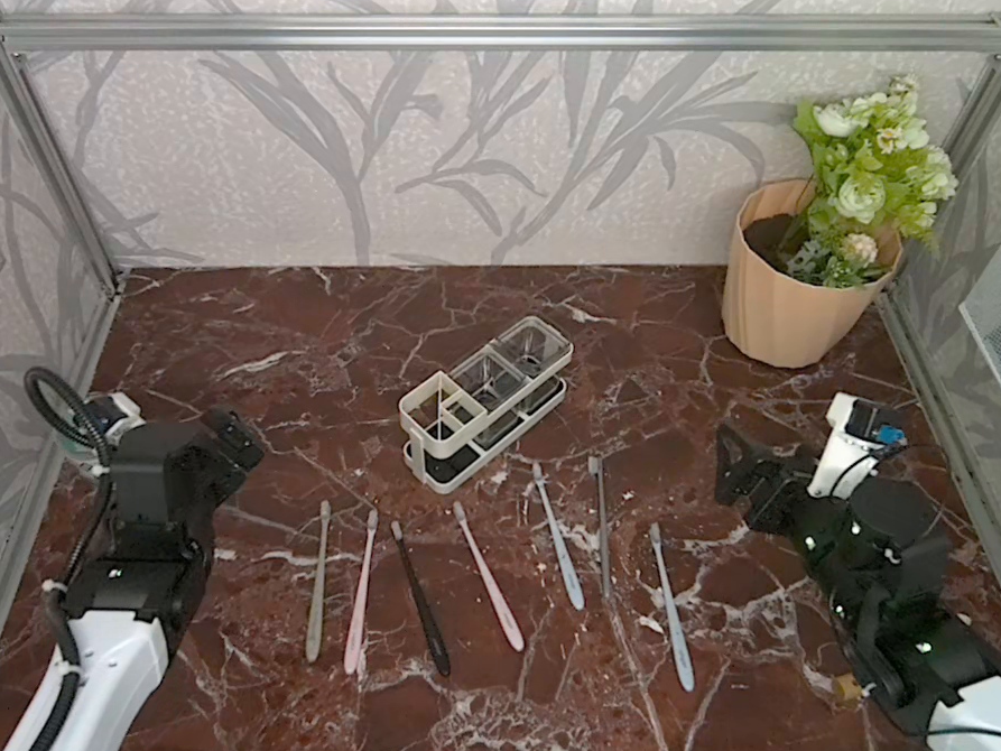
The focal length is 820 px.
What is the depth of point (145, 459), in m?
0.61
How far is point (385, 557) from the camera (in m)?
0.94
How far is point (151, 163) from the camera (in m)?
1.12
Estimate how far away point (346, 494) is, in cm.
99.5
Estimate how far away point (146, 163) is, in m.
1.12
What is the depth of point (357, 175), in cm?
114.6
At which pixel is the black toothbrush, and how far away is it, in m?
(442, 651), 0.873 m
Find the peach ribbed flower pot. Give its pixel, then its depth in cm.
(771, 312), 102.4 cm
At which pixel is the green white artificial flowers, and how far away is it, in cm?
(878, 178), 92.8 cm
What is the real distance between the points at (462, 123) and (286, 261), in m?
0.36
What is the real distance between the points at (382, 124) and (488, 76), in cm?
15.3
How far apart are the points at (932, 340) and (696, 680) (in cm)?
65.4
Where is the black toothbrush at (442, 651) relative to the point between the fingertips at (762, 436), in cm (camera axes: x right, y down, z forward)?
-31.3, 23.6, 7.1
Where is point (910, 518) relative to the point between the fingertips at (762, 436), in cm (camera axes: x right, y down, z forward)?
3.0, 3.5, -21.1
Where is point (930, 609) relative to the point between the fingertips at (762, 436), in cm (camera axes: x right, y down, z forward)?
5.9, 10.9, -18.4
